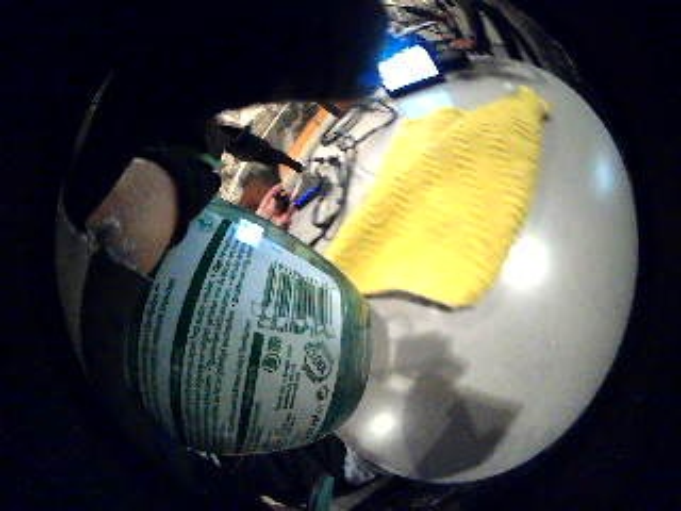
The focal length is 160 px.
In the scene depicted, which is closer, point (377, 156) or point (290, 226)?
point (377, 156)

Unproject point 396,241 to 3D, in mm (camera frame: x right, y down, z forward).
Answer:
(50, -4, 152)

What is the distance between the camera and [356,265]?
6.76 inches

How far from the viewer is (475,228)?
0.333ft

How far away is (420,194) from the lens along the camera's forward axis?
14.5 cm

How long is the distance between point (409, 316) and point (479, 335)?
62 mm

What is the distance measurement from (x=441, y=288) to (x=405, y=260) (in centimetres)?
4.1

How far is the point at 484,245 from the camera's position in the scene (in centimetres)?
9.3

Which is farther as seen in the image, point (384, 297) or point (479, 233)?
point (384, 297)

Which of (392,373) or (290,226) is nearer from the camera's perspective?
(392,373)

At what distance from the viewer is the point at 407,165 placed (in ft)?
0.482

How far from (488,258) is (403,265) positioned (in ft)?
0.229

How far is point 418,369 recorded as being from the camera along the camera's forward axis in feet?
0.346

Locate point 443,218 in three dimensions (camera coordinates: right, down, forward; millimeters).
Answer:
(85, -24, 124)

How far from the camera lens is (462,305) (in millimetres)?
103

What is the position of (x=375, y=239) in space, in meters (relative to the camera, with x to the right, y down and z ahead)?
(0.031, -0.007, 0.164)

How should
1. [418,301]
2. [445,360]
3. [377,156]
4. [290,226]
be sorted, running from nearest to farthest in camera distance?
1. [445,360]
2. [418,301]
3. [377,156]
4. [290,226]

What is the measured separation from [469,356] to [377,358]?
83mm

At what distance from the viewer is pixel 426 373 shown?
0.324 feet

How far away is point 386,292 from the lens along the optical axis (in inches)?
6.05

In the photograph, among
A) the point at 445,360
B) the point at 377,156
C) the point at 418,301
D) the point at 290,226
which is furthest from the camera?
the point at 290,226

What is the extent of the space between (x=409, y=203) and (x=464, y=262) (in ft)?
0.255

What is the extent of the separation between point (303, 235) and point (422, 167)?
23.1cm
